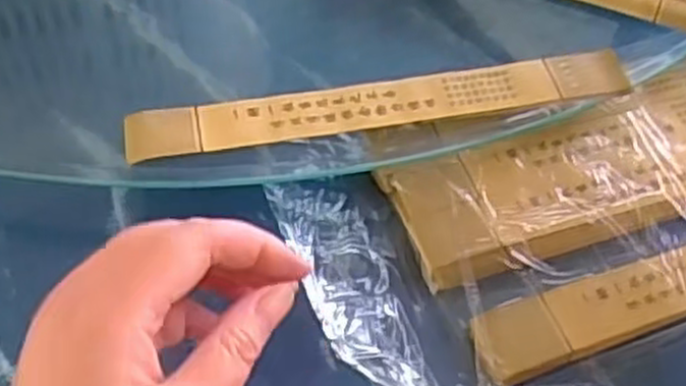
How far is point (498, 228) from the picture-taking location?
0.392 metres

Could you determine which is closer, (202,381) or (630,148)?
(202,381)

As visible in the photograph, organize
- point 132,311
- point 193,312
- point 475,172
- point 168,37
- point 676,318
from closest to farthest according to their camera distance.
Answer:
point 132,311
point 193,312
point 676,318
point 475,172
point 168,37

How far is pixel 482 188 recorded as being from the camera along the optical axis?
40.8 centimetres

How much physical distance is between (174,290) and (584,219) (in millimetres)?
215

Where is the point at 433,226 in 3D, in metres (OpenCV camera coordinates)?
(0.044, 0.016, 0.396)

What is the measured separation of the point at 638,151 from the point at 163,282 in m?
0.271

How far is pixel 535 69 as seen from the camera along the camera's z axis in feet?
1.424

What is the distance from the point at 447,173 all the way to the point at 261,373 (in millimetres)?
144

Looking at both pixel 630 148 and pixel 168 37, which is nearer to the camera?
pixel 630 148

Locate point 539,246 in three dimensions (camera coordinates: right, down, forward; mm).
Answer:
(95, 26, 390)

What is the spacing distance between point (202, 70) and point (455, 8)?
0.162 meters

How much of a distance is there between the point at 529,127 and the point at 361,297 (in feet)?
0.432

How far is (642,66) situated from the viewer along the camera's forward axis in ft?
1.506

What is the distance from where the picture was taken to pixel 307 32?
1.616 ft

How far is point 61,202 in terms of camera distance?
16.57 inches

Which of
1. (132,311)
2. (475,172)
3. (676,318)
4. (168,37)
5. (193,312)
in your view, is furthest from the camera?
(168,37)

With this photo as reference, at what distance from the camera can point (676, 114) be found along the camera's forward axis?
443mm

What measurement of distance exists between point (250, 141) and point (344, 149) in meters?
0.052

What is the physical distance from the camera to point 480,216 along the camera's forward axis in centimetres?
39.6

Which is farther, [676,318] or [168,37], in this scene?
[168,37]

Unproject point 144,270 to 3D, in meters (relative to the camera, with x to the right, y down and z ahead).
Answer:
(-0.065, 0.025, 0.266)

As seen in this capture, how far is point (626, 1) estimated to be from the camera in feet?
1.518
